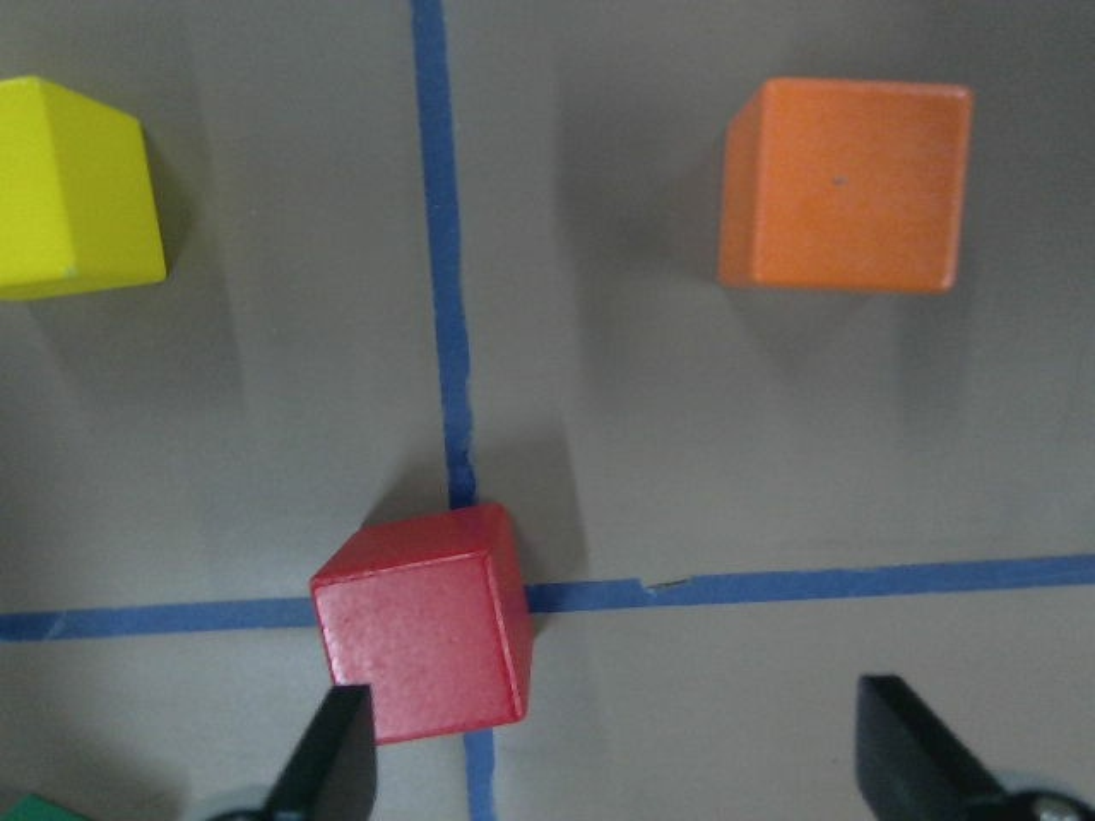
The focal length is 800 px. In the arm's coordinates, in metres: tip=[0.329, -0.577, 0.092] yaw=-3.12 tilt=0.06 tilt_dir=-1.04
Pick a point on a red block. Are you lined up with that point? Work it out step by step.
Red block: pixel (420, 597)
Spot straight below the gripper: (597, 571)
Offset right in the picture ≈ -0.047 m
Offset up in the picture ≈ 0.007 m (measured parallel to the ground, though from here the point appears below the landing spot)
Picture right, in the arm's axes = (cos(yaw), sin(yaw)) = (cos(-3.12), sin(-3.12)) = (-1.000, -0.022)
Picture up, in the arm's axes = (-sin(yaw), cos(yaw)) = (0.022, -1.000)
Move = offset right × picture right + offset up × picture up = -0.047 × (-1.000, -0.022) + 0.007 × (0.022, -1.000) = (0.047, -0.006) m
New position = tip + move = (0.329, -0.577) + (0.047, -0.006) = (0.376, -0.583) m
Length of the move = √(0.047² + (-0.006)²) = 0.047 m
Lined up (within 0.02 m)? 0.047 ≥ 0.02, so no
